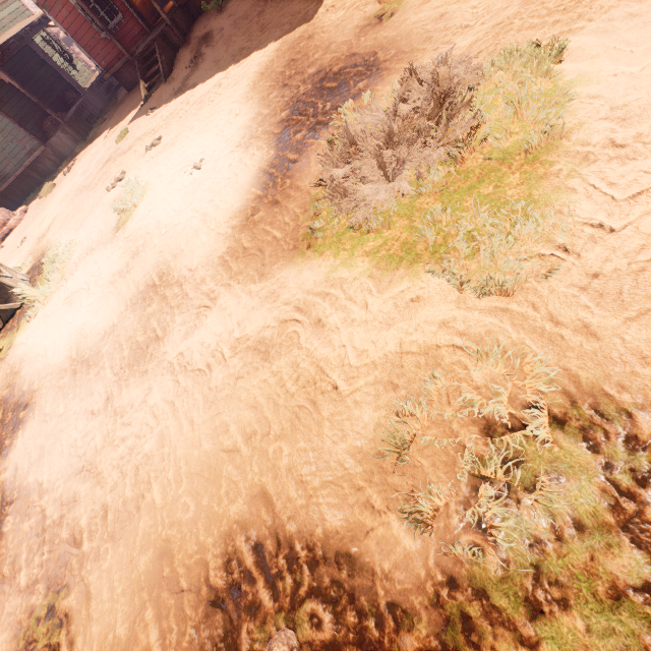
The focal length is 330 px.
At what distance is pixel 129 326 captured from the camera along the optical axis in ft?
15.4

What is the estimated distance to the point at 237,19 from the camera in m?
9.50

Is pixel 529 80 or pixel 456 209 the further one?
pixel 529 80

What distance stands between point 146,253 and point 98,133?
13640 millimetres

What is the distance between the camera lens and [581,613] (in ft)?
4.46

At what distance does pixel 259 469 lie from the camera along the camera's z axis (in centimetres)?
248

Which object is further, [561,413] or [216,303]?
[216,303]

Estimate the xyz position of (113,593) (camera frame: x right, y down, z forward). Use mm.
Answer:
(-1735, 2192, 2662)

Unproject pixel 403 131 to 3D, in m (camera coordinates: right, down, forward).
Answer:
(0.66, -1.65, 2.77)

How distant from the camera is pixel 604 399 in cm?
163

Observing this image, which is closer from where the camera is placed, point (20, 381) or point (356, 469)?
point (356, 469)

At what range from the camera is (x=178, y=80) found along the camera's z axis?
34.1ft

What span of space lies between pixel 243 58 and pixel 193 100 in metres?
1.65

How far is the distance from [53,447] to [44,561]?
4.67 ft

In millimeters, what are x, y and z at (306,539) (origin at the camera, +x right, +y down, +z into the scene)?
(-120, 1368, 2080)

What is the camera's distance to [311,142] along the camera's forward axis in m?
4.14

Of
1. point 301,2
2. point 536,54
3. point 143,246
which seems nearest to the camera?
point 536,54

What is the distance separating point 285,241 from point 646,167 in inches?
112

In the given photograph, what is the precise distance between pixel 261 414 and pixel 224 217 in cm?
294

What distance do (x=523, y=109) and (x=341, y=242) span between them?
1769mm

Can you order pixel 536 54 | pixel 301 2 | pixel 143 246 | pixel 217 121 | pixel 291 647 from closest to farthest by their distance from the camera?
1. pixel 291 647
2. pixel 536 54
3. pixel 143 246
4. pixel 217 121
5. pixel 301 2

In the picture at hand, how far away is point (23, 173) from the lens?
16.5 m

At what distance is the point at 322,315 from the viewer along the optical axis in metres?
2.79
